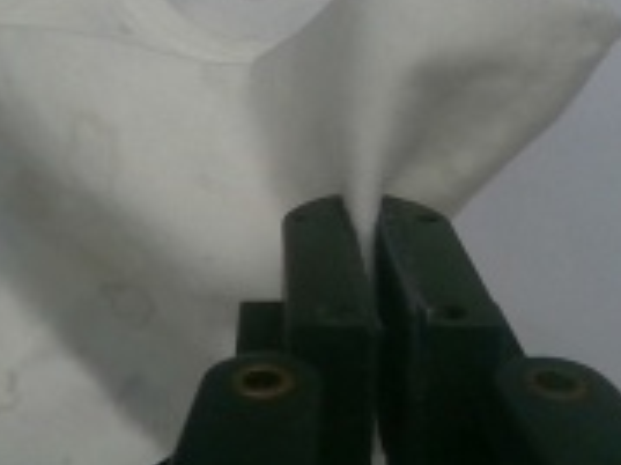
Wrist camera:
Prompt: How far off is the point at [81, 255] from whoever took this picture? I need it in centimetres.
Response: Estimated at 22 centimetres.

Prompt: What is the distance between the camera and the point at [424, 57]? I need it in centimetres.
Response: The camera is 10 centimetres from the point at [424, 57].

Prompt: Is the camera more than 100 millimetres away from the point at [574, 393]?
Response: no

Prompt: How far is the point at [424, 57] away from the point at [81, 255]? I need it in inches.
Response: It comes to 6 inches.

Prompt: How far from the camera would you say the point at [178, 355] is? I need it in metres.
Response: It's roughly 0.21 metres from the lens.

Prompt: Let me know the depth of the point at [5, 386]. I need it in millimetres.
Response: The point at [5, 386] sits about 204 millimetres away.

